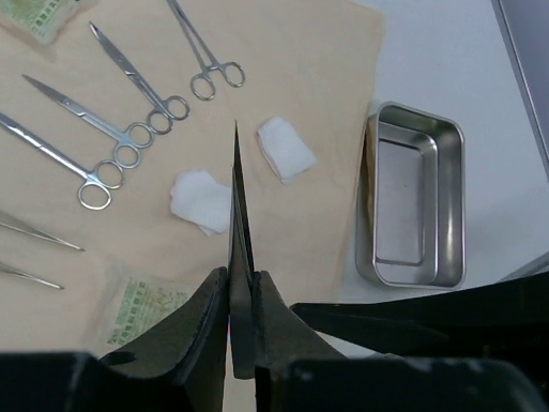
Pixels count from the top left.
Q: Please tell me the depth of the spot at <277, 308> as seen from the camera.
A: Around 10.3 centimeters.
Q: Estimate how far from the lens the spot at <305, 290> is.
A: Around 50.3 centimeters.
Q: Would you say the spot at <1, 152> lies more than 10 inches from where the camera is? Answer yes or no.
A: Yes.
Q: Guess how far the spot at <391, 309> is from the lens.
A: Around 19.2 centimeters.
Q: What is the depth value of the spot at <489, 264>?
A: Around 65.9 centimeters.
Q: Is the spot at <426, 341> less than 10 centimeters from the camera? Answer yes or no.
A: No.
